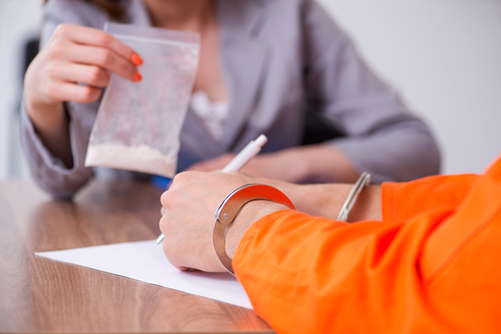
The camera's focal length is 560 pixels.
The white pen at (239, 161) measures 1.3 cm across.
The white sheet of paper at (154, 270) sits 46.5 cm from the camera.
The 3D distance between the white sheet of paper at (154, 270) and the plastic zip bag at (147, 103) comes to 24.7 cm.
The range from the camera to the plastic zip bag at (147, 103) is 64.9 cm.
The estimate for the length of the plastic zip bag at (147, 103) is 16.6 cm.
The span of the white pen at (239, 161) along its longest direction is 15.4 cm.
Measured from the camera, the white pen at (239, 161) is 55.9 cm away.
